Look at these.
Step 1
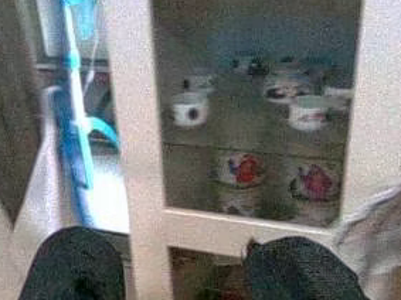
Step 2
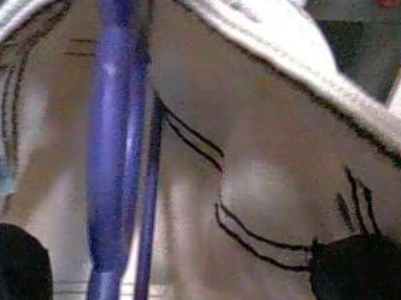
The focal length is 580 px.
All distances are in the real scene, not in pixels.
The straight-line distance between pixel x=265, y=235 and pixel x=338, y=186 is 3.0 cm.
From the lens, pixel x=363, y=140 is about 8.8 cm away.
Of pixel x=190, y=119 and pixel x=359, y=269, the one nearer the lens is pixel x=359, y=269.
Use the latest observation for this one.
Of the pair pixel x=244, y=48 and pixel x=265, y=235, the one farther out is pixel x=265, y=235.
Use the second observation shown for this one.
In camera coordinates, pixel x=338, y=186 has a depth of 10.3 cm.
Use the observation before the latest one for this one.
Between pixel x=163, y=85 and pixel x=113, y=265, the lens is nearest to pixel x=113, y=265.
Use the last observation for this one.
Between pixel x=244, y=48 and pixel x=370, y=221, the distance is 3.7 cm.
